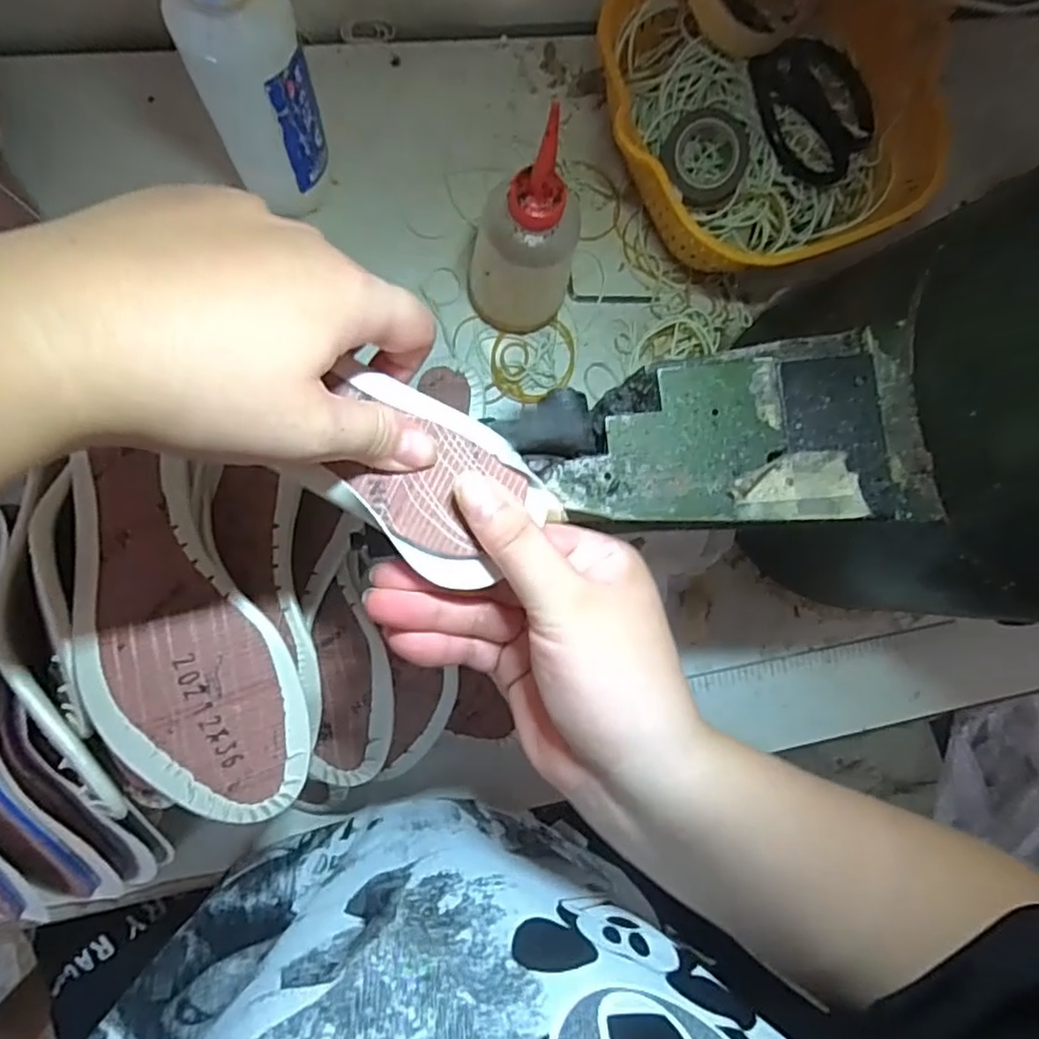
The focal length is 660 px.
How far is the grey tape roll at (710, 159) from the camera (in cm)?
42.1
